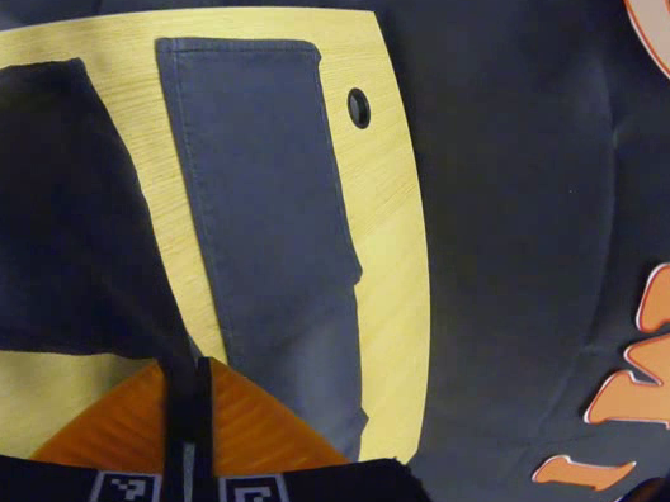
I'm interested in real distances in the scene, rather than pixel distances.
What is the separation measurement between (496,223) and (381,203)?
0.709 ft

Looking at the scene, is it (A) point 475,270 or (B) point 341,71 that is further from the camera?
(A) point 475,270

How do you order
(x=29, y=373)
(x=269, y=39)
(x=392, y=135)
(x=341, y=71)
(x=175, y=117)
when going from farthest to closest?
(x=392, y=135) → (x=341, y=71) → (x=269, y=39) → (x=175, y=117) → (x=29, y=373)

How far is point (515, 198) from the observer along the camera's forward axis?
0.619m

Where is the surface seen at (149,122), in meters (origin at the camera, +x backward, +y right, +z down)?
(-0.276, -0.141, -0.114)

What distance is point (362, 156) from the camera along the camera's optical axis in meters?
0.566

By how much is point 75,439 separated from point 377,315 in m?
0.586

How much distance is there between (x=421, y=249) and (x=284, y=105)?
1.484ft

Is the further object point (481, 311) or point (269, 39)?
point (481, 311)

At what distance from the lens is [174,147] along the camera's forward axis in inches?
11.79

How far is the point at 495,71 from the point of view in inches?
21.24

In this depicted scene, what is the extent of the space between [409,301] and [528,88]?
0.453m

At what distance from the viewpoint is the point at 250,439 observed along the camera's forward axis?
0.098 meters

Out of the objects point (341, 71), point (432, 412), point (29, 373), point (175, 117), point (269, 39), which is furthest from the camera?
point (432, 412)

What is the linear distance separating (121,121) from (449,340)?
2.561 ft

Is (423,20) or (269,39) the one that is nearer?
(269,39)

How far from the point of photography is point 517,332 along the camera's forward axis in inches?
28.10

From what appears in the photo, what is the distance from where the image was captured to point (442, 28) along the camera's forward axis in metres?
0.549

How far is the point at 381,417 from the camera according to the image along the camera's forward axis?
74.2 cm

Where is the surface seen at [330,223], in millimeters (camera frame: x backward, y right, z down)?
(-491, -5, -37)

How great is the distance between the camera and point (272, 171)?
1.309 ft

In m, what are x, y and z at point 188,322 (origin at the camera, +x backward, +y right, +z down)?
(-0.333, -0.123, 0.074)

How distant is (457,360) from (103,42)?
2.890 feet
